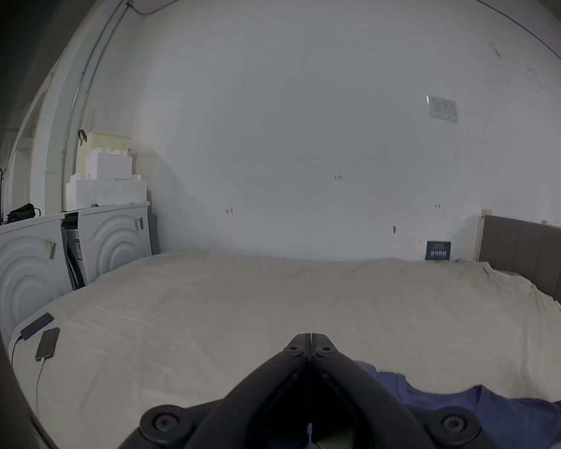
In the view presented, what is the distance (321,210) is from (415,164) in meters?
0.612

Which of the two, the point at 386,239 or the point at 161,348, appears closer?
the point at 161,348

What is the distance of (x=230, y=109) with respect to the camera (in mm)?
1213

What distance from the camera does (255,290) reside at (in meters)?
0.712

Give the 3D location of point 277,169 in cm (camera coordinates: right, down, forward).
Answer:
(-2.1, -31.5, 118.5)

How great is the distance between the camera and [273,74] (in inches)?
44.44

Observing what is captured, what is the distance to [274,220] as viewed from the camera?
1.219 metres

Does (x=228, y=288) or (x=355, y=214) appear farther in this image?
(x=355, y=214)

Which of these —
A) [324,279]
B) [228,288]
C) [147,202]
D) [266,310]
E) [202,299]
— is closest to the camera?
[266,310]

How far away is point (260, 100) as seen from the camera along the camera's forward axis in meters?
1.166

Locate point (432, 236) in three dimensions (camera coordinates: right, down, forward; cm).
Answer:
(88.9, 5.1, 101.7)

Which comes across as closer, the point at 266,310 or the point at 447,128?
the point at 266,310

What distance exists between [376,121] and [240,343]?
4.016 feet

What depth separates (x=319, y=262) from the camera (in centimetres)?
103.8

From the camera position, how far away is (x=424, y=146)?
977 mm

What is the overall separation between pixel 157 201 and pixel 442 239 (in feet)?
6.350

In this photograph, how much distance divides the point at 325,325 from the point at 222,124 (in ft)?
4.150

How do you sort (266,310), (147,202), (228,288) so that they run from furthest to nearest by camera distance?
(147,202) > (228,288) > (266,310)

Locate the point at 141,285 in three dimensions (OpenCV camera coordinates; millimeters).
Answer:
(-574, 227, 723)

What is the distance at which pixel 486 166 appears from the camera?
0.872 meters

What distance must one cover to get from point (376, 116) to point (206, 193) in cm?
112.1

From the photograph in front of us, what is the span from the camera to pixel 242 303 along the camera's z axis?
2.014 feet

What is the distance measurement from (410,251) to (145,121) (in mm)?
2128
